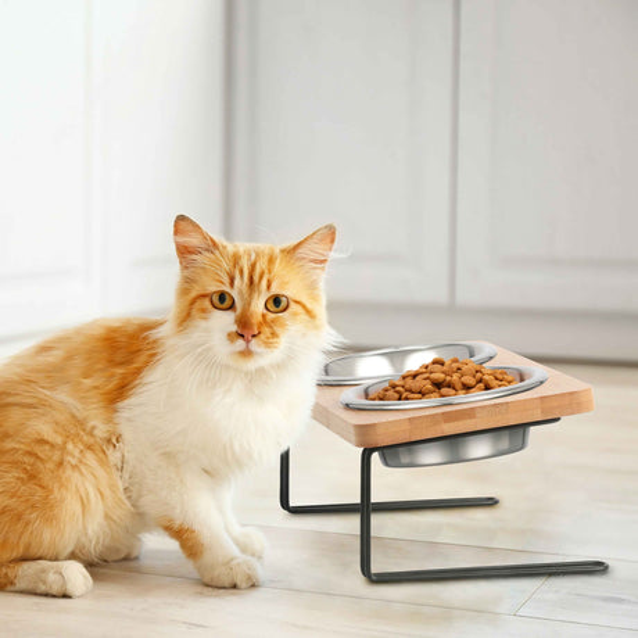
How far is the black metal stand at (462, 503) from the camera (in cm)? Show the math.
Opposite edges: (286, 449), (593, 574)
True size ≈ 22.7 cm
Size in the image = √((593 - 286)² + (574 - 449)²) = 331 px
Focal length ≈ 1580 px
Depth = focal length · true size / size in the image = 1580 · 22.7 / 331 = 108.4 cm
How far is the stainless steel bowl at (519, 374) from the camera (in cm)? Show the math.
Opposite edges: (340, 402), (547, 376)
True size ≈ 14.6 cm
Size in the image = √((547 - 340)² + (402 - 376)²) = 209 px
Depth = focal length · true size / size in the image = 1580 · 14.6 / 209 = 110.4 cm
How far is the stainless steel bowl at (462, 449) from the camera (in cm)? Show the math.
Opposite edges: (381, 462), (528, 438)
True size ≈ 10.6 cm
Size in the image = √((528 - 381)² + (462 - 438)²) = 149 px
Depth = focal length · true size / size in the image = 1580 · 10.6 / 149 = 112.4 cm
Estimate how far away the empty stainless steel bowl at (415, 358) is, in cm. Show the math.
Opposite edges: (318, 378), (495, 348)
True size ≈ 14.6 cm
Size in the image = √((495 - 318)² + (378 - 348)²) = 180 px
Depth = focal length · true size / size in the image = 1580 · 14.6 / 180 = 128.2 cm
